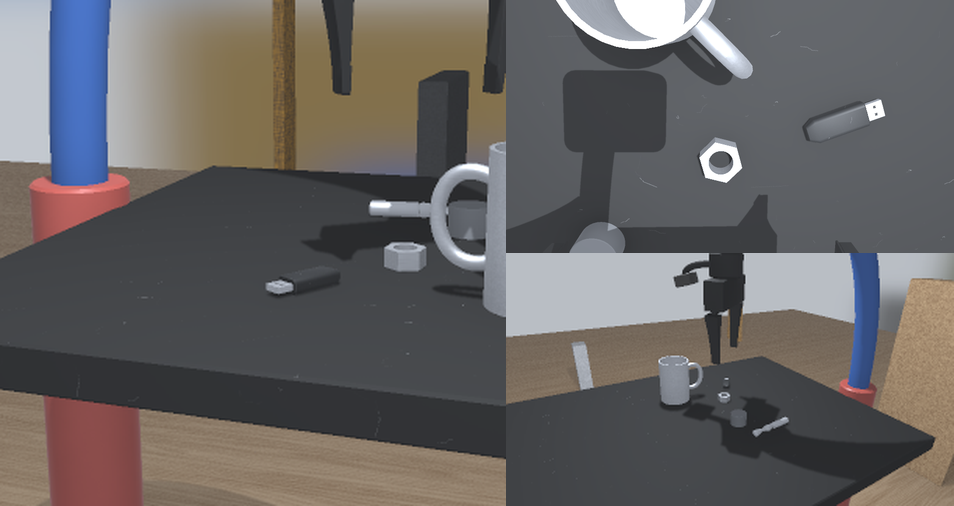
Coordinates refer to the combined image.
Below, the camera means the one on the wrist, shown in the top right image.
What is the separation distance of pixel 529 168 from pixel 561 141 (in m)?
0.032

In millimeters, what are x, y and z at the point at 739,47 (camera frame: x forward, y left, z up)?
(253, -6, 52)

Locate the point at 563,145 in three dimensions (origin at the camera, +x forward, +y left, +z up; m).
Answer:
(0.263, 0.114, -0.013)

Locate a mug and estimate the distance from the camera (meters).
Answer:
[655,24], 0.243 meters

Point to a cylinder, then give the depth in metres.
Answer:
(599, 239), 0.255 metres

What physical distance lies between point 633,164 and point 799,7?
15.5cm

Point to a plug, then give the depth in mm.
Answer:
(843, 121), 257 mm

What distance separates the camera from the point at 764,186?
0.909 feet

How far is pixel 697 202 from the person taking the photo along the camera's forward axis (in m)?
0.278

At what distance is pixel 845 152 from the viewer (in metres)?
0.274

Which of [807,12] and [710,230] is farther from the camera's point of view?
[710,230]

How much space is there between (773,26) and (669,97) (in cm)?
8.3

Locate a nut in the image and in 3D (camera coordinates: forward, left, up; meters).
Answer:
(723,171), at (0.264, 0.004, -0.031)

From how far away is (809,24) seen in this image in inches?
9.90

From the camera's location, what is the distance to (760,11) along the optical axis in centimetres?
24.8

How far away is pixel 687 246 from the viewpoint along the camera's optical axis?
0.285 metres

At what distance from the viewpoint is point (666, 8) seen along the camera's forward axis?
24.1 cm

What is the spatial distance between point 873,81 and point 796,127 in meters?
0.061

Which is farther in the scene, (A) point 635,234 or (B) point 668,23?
(A) point 635,234

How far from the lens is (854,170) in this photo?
10.92 inches

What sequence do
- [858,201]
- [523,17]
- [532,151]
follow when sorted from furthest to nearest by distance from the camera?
[858,201]
[532,151]
[523,17]
